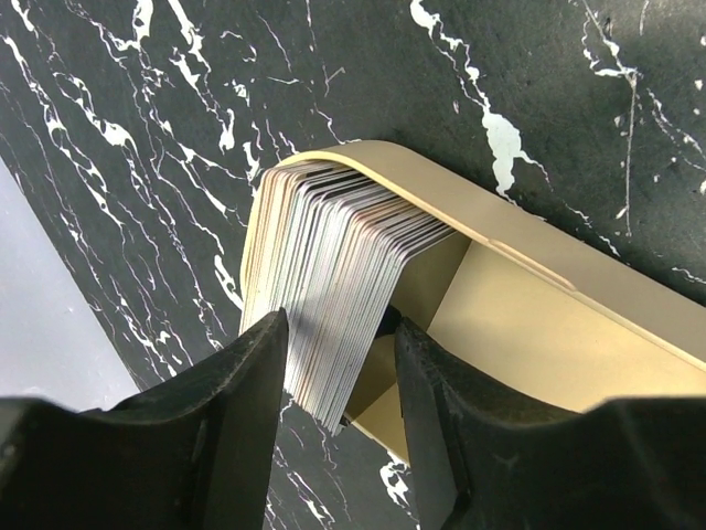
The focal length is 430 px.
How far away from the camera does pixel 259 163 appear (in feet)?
0.702

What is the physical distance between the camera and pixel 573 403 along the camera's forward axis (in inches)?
6.36

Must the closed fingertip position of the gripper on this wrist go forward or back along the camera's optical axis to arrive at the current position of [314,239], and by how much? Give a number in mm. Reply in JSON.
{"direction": "back", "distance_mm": 20}

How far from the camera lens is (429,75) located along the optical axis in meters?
0.153

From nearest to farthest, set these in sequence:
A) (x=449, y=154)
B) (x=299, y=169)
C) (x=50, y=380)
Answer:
(x=299, y=169) < (x=449, y=154) < (x=50, y=380)

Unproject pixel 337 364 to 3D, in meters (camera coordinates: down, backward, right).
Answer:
(0.032, -0.143, -0.003)

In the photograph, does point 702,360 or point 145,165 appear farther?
point 145,165

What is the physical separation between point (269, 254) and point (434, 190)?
0.056 meters

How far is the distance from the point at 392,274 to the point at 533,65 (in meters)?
0.082

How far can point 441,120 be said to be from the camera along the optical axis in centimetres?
15.7

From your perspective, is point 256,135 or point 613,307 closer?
point 613,307

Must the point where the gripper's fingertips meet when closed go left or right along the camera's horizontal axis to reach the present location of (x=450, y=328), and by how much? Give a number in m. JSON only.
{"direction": "right", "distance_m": 0.046}

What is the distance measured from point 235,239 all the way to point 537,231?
16.5cm

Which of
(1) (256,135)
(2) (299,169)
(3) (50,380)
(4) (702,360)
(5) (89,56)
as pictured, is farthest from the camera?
(3) (50,380)

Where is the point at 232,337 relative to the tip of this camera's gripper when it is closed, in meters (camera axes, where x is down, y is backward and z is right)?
(0.026, -0.134, -0.072)

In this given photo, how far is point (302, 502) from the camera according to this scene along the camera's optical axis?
31.3cm

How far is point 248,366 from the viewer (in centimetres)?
9.6

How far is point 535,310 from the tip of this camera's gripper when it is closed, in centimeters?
7.2

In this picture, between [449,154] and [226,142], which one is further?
[226,142]

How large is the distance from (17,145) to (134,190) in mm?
160

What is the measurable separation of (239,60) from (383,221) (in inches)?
4.96

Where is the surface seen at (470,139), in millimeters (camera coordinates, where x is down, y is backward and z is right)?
(-46, -154, 45)

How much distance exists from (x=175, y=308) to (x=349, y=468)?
162 millimetres

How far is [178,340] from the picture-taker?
32.5cm

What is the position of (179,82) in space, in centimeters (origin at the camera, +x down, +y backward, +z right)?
(-9.7, -22.4, -8.6)

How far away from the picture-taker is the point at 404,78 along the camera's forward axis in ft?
0.521

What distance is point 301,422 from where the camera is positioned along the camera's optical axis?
276 millimetres
